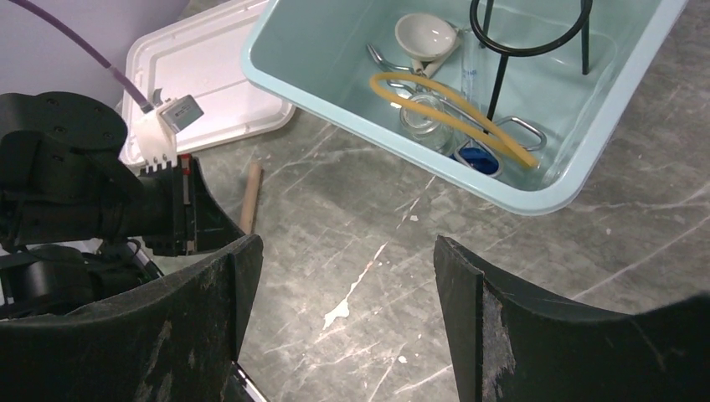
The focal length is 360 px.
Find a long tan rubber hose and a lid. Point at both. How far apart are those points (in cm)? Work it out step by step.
Long tan rubber hose: pixel (501, 142), depth ≈ 31.3 cm
Lid: pixel (183, 59), depth ≈ 55.3 cm
Difference across the image ≈ 42.8 cm
Depth difference = 55.3 − 31.3 = 24.0 cm
Total distance = √(difference across the image² + depth difference²) = √(42.8² + 24.0²) = 49.1 cm
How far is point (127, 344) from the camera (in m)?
0.07
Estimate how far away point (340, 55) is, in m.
0.41
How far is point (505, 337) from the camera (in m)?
0.08
